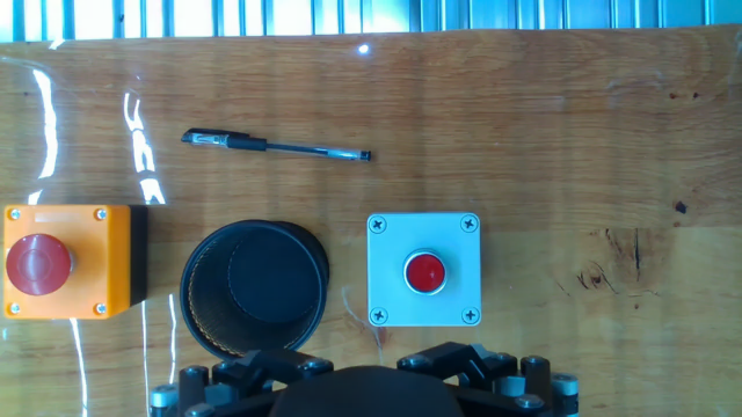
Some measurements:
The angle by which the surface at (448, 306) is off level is 2°.
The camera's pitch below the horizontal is 89°.
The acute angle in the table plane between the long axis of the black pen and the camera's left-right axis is 6°.
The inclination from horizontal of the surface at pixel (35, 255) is 7°.
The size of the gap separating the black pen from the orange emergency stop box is 2.3 inches.
